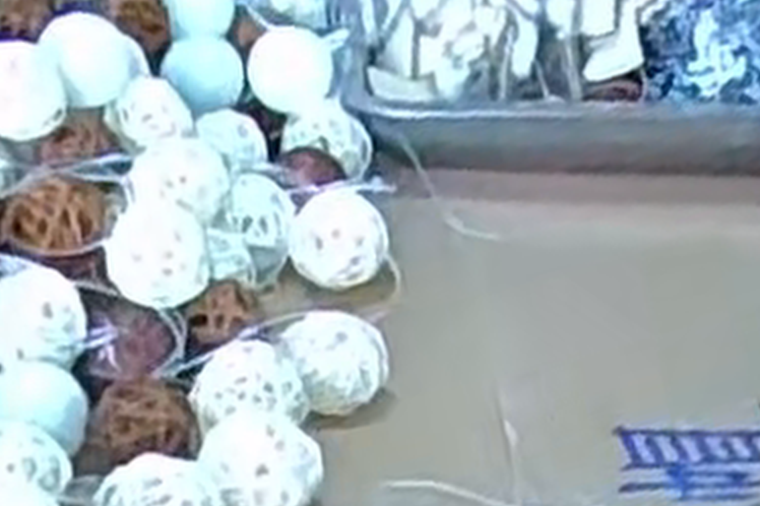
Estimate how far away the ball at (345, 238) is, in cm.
66.5
